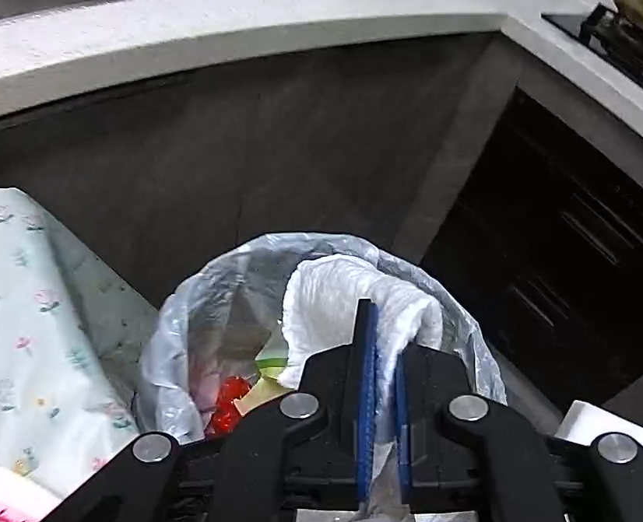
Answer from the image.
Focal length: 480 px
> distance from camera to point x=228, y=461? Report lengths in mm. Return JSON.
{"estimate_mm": 71}
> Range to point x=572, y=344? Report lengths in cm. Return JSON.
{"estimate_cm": 96.4}
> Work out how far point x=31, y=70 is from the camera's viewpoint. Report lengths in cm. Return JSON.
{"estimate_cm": 34.8}
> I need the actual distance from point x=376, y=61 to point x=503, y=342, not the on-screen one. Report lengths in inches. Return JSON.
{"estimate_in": 31.2}
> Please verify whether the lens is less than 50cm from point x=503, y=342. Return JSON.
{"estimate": false}
